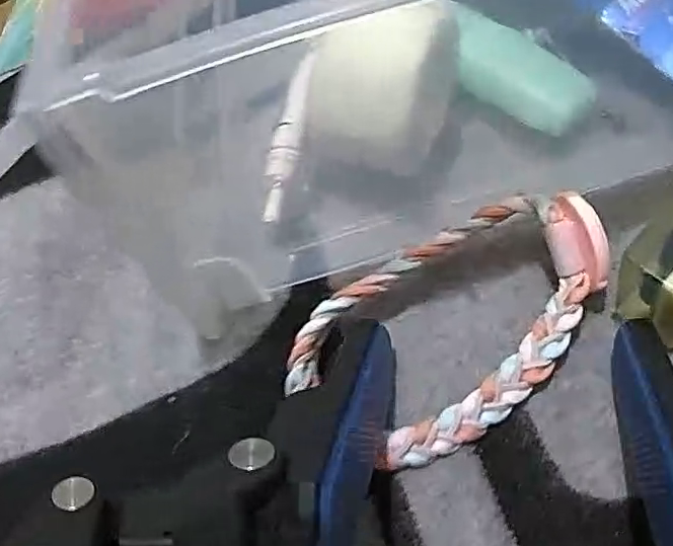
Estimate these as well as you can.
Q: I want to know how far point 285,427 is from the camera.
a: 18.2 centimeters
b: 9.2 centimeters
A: b: 9.2 centimeters
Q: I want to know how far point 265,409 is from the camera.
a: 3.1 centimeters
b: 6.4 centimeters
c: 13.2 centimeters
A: c: 13.2 centimeters
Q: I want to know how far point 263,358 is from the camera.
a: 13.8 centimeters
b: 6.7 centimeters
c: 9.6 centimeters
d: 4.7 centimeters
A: a: 13.8 centimeters
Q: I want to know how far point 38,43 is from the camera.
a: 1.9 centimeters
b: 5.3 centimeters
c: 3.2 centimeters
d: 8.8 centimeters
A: d: 8.8 centimeters
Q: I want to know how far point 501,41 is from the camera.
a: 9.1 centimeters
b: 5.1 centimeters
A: a: 9.1 centimeters
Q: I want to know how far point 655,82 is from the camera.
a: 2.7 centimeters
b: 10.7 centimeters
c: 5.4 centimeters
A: b: 10.7 centimeters
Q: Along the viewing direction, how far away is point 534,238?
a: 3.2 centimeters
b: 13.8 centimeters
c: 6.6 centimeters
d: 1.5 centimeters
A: b: 13.8 centimeters
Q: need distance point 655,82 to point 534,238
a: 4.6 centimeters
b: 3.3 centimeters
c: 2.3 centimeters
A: a: 4.6 centimeters
